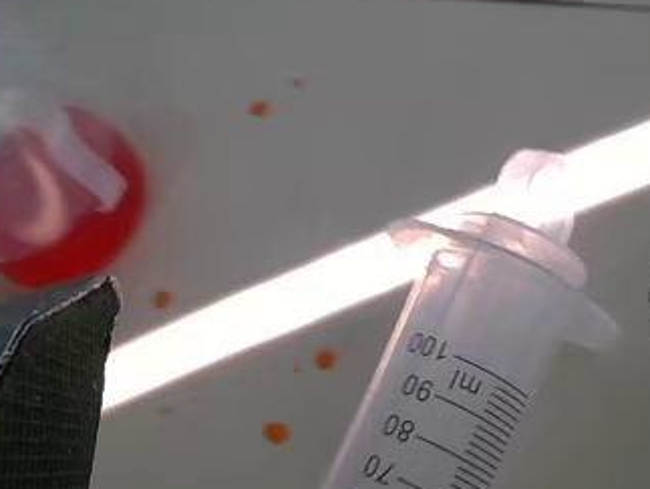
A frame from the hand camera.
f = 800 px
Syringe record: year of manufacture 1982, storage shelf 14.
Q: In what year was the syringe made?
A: 1982
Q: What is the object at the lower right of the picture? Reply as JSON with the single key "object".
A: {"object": "syringe"}
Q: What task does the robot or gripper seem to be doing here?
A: Possibly handling a syringe; the exact task is unclear
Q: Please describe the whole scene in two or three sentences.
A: A large, translucent plastic syringe with black markings lies on a pale grey surface, with a bright band of light running across the view. A blurry, round red object with something clear and shiny over it is at the left, above a dark, textured gripper finger. A few small orange spots are scattered over the surface.
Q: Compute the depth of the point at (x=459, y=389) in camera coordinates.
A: Close to 0.158m.
